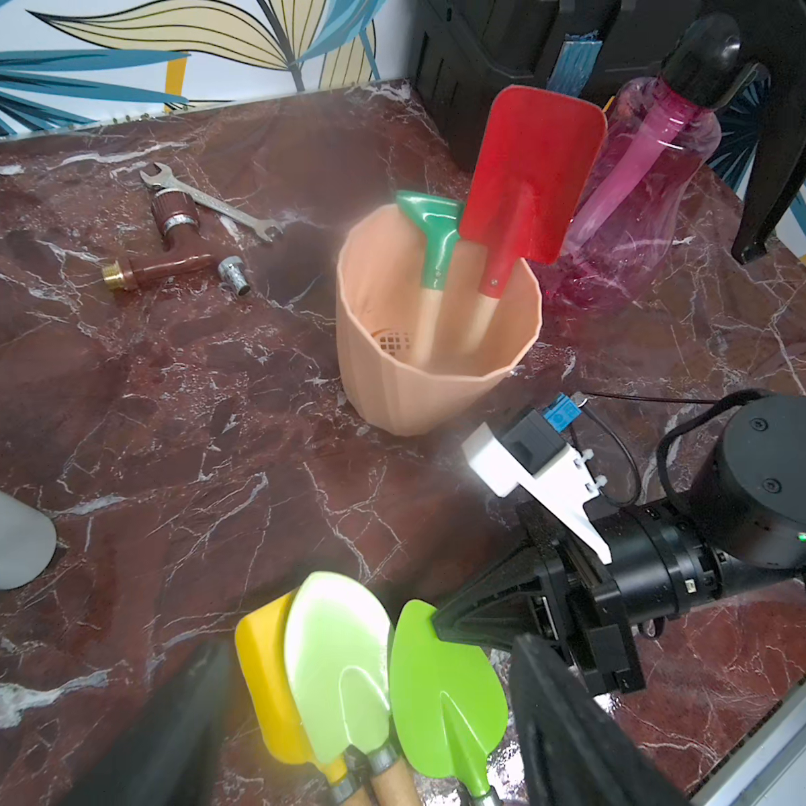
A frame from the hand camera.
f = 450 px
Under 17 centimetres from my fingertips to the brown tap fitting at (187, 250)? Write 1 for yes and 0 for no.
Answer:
0
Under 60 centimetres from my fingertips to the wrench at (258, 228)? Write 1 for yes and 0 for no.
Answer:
1
